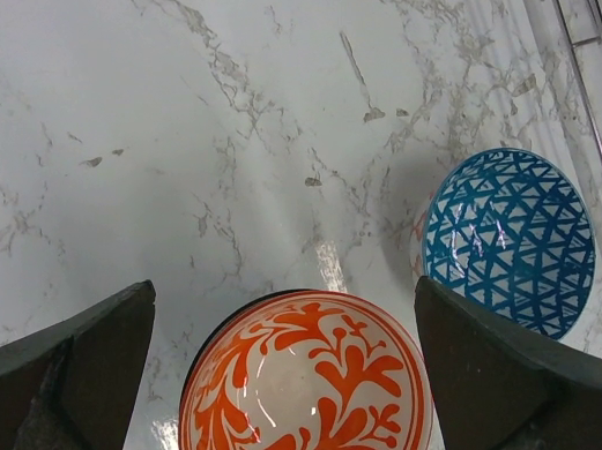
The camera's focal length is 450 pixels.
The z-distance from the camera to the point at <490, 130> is thirty-two centimetres.
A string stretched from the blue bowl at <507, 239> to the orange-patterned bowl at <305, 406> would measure seventeen centimetres.
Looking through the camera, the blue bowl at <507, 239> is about thirty centimetres away.
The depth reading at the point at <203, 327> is twenty-six centimetres.
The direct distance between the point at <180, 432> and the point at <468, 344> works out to thirteen centimetres.
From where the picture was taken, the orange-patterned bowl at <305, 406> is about twenty-four centimetres away.
